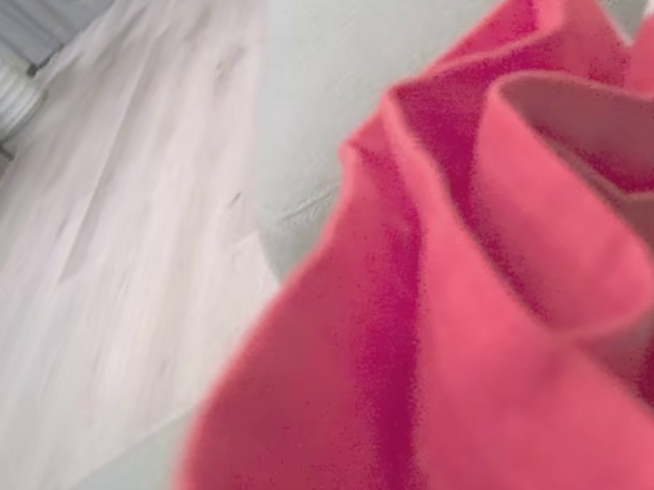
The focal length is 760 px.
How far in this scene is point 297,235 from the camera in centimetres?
53.1

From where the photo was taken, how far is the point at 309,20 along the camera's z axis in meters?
0.646

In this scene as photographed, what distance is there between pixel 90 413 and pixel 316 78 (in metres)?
0.962

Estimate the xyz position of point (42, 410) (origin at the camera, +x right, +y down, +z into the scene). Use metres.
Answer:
(-0.506, 0.300, 1.514)

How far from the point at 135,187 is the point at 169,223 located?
0.323 metres

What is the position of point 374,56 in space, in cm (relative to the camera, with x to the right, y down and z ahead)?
(3.3, -13.0, 52.8)

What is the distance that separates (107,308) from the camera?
62.70 inches

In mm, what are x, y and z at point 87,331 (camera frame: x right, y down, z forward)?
(-449, 165, 1580)

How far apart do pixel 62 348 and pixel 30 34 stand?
285.7 cm

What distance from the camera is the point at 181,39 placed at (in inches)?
100.05

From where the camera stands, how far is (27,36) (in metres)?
4.037

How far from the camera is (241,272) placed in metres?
1.293

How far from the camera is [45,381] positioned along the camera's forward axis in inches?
62.06

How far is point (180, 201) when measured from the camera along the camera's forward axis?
1671 mm

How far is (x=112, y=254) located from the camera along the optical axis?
68.68 inches
